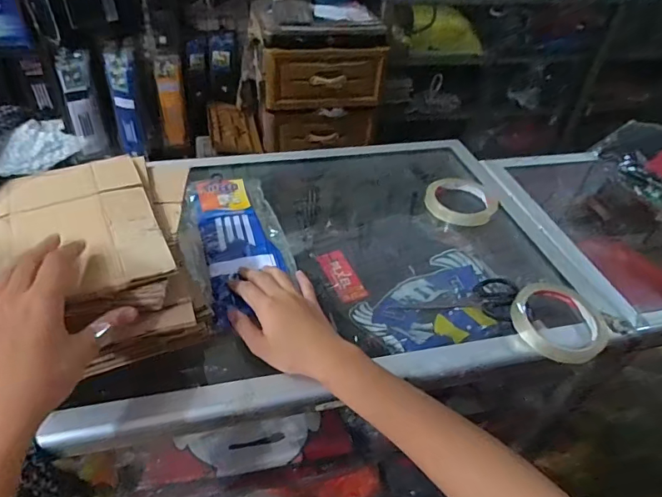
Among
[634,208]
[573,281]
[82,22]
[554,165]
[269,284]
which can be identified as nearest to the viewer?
[269,284]

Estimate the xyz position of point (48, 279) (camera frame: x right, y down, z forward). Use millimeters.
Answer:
(-198, 23, 315)

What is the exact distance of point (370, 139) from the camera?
1861 mm

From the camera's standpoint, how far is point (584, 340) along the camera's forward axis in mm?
486

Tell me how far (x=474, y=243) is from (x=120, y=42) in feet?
5.304

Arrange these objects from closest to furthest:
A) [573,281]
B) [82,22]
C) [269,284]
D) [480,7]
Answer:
[269,284]
[573,281]
[82,22]
[480,7]

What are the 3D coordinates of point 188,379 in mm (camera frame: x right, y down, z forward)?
(-178, 165, 557)

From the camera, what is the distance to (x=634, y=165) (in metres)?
0.697

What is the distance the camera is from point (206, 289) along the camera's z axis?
49.7 cm

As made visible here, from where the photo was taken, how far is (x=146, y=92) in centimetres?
187.6

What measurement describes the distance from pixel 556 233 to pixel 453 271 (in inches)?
5.72

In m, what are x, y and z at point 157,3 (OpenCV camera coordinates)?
(-0.609, -0.845, 1.673)

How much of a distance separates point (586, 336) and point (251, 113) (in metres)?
1.686

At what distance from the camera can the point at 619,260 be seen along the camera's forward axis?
791mm

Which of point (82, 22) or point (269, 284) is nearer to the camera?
point (269, 284)

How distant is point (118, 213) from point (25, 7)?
1541mm

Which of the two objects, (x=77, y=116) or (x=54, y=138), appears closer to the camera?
(x=54, y=138)

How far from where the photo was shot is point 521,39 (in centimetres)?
197.6

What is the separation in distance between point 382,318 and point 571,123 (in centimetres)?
202.8

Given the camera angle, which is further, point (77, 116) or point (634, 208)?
point (77, 116)

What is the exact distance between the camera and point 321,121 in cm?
170.4

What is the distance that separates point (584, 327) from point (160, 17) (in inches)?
68.44

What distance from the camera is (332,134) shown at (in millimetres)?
1741
